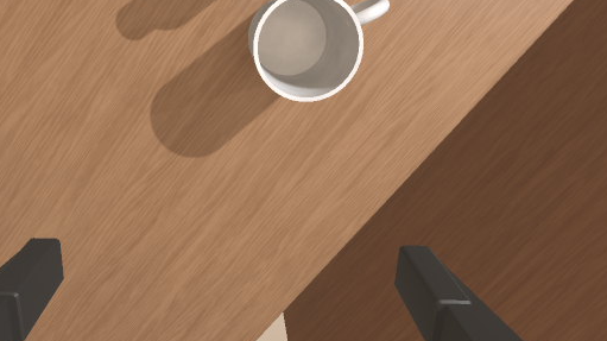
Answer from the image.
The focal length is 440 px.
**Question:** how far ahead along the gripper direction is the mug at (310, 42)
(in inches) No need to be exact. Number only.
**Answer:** 12

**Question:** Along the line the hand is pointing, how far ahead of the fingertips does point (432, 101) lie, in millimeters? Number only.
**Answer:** 318

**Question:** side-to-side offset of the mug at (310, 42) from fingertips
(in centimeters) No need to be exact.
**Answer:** right by 7

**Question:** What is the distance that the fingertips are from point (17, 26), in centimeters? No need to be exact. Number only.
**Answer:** 38

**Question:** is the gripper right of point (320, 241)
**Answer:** no

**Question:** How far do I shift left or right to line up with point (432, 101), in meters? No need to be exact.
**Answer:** right by 0.19

